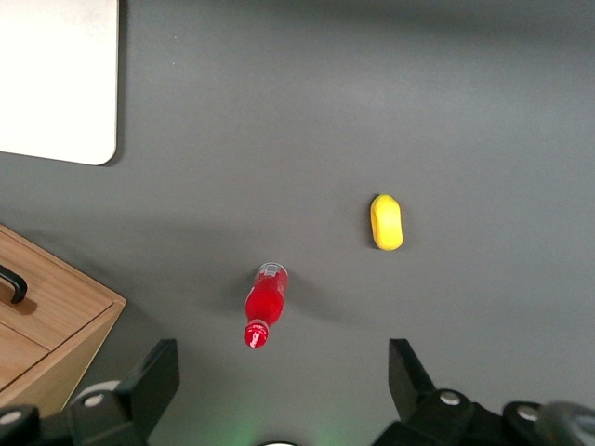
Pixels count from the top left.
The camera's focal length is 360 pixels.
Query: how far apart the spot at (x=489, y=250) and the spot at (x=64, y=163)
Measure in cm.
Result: 69.6 cm
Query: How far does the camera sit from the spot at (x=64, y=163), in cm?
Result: 55.8 cm
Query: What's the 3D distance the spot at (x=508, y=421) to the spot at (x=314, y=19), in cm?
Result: 54.1 cm
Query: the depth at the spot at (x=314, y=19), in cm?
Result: 50.7 cm
